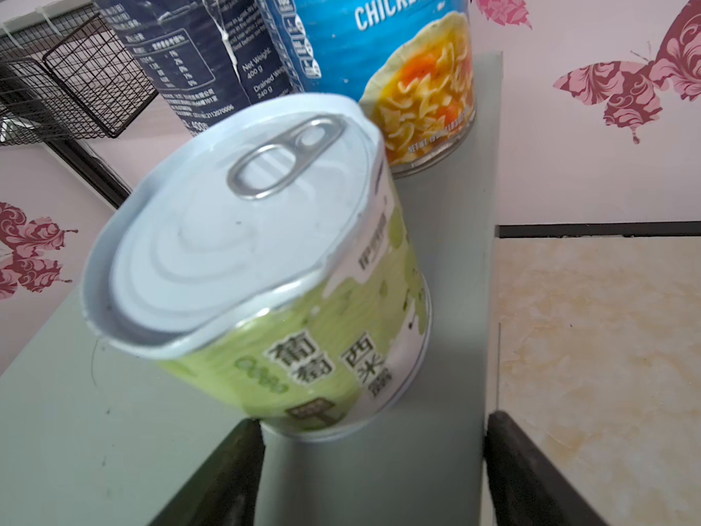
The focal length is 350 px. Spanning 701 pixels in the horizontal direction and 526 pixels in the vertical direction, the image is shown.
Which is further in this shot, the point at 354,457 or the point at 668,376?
the point at 668,376

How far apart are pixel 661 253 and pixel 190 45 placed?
1.884 ft

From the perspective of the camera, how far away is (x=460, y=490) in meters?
0.09

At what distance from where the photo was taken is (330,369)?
82 mm

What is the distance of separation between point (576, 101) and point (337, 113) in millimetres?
453

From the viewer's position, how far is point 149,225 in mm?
91

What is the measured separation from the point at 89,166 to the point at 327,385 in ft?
2.74

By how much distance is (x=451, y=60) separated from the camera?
127mm

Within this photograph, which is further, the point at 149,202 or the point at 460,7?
the point at 460,7

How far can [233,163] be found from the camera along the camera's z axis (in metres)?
0.09

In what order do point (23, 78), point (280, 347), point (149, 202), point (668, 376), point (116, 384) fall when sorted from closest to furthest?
point (280, 347) → point (149, 202) → point (116, 384) → point (668, 376) → point (23, 78)

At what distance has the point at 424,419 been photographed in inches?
4.04

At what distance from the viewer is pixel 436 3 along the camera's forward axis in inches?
4.38

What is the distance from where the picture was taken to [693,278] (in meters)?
0.41

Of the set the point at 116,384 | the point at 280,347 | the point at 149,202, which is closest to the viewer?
the point at 280,347

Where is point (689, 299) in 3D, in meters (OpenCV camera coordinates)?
(0.415, 0.041, 0.399)

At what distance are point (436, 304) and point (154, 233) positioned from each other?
86 millimetres

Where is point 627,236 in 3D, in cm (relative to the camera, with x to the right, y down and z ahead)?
(40.7, -3.7, 47.8)

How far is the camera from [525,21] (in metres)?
0.35

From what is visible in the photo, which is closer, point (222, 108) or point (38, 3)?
point (222, 108)

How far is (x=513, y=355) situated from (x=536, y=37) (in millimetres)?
358

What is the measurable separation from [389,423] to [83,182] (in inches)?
33.39

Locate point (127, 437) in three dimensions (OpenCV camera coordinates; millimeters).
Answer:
(-78, 57, 132)
